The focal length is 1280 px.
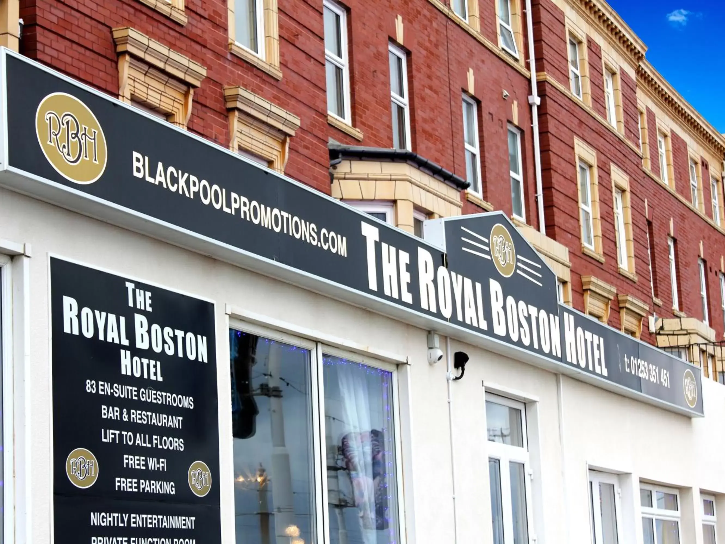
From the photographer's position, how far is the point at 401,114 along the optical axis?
20.9 metres

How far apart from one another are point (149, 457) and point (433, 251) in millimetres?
6181

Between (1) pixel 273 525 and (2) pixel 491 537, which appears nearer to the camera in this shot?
(1) pixel 273 525

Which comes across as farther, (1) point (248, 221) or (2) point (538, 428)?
(2) point (538, 428)

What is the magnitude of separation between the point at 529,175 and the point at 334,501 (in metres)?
12.8

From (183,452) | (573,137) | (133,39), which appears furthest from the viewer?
(573,137)

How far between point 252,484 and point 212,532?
118 centimetres

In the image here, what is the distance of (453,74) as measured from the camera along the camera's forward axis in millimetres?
22587

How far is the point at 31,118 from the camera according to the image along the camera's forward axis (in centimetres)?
987

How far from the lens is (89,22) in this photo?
1370 cm

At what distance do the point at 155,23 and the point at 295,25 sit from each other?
9.95 feet

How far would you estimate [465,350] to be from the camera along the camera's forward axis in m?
17.4

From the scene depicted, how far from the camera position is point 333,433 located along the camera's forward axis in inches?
563

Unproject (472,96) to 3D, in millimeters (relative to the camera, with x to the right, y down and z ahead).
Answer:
(2012, -3198, 23401)

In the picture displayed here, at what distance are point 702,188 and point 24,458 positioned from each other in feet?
105

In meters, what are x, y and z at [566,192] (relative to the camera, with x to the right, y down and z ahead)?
(4.23, -1.65, 26.55)

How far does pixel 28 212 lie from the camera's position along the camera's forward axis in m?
10.2

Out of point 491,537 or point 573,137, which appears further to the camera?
point 573,137

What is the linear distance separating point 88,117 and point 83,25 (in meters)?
3.46

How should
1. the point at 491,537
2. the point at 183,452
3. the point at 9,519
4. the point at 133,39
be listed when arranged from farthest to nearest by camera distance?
the point at 491,537 > the point at 133,39 > the point at 183,452 > the point at 9,519

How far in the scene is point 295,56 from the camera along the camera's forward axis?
1728 centimetres

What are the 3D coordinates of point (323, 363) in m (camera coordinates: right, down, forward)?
(-0.43, 1.02, 14.22)

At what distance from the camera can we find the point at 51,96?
397 inches
